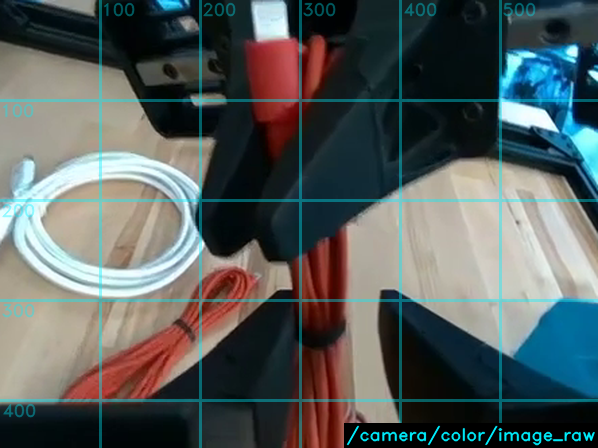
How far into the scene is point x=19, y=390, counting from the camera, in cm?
Point x=19, y=390 sits about 25.0 centimetres away.

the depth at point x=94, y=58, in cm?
It's roughly 49.2 centimetres from the lens.

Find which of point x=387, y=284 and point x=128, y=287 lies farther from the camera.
Looks like point x=387, y=284.

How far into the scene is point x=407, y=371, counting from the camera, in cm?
8.3 centimetres from the camera.

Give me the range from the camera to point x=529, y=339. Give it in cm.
33.9 centimetres from the camera.

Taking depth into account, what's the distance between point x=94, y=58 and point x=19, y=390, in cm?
They're about 37.9 centimetres apart.

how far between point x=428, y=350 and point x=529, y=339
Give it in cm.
Roughly 31.8 centimetres in a straight line.

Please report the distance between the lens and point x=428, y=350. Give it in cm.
7.3 centimetres, roughly.

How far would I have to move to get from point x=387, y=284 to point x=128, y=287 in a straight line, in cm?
It's about 20.9 centimetres.

